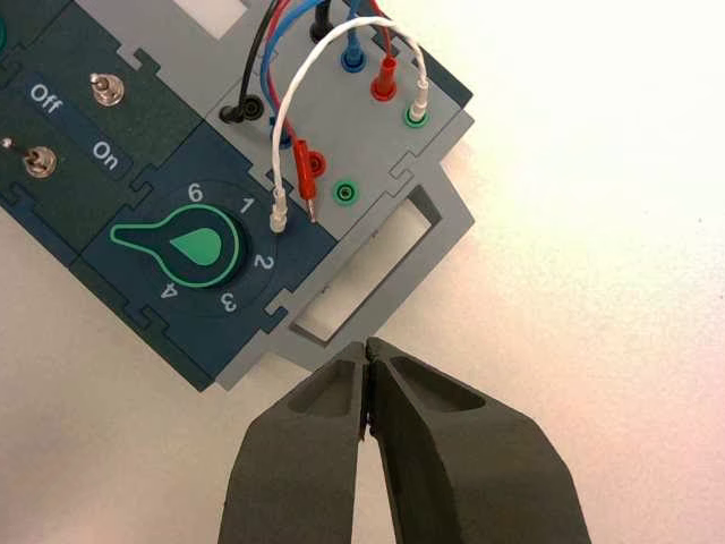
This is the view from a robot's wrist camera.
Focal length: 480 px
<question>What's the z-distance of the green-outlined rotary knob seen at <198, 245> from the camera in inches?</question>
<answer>About 9.3 inches</answer>
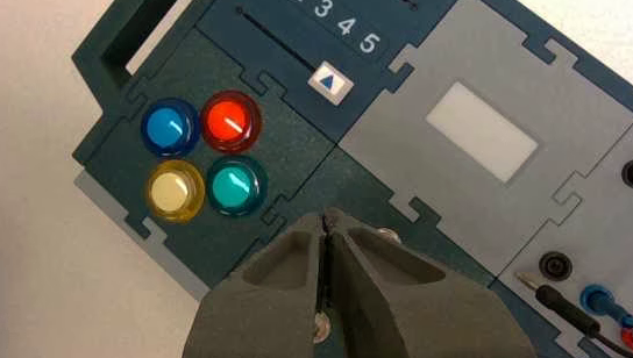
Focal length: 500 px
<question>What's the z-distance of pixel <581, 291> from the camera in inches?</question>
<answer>About 9.5 inches</answer>
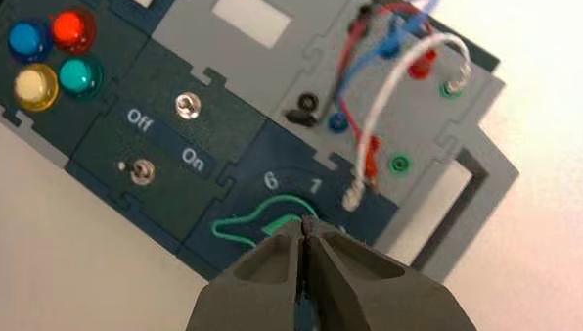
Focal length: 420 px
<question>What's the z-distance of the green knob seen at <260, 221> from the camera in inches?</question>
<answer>About 9.8 inches</answer>
